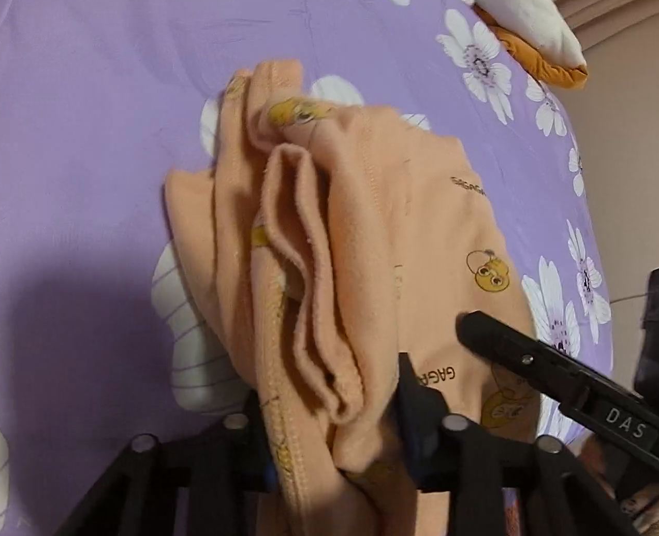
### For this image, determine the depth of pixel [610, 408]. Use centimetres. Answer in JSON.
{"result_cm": 7.3}

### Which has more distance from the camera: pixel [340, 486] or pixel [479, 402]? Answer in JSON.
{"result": "pixel [479, 402]"}

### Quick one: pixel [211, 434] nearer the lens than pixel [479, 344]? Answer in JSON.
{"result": true}

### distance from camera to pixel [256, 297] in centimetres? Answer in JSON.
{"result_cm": 8.8}

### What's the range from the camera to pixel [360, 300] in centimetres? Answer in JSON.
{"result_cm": 8.4}

